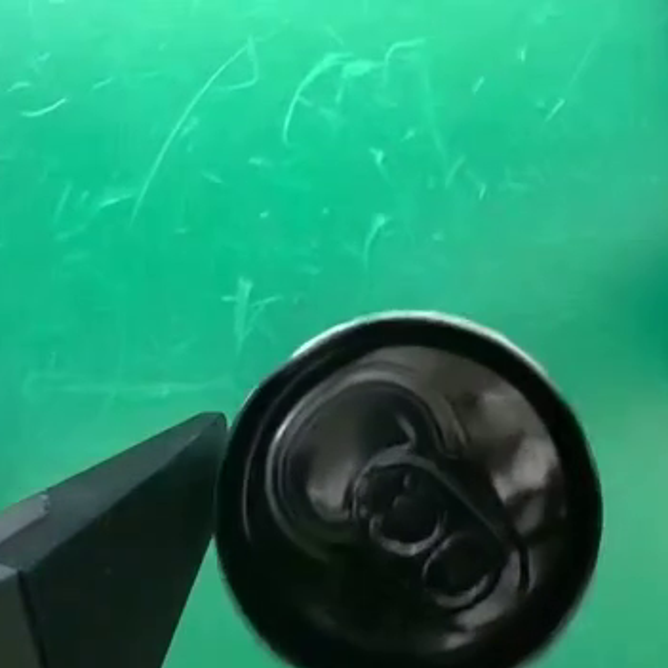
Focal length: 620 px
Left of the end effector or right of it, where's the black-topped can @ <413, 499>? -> Left, judging by the image.
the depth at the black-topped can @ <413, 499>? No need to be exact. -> Looks like 9 cm.
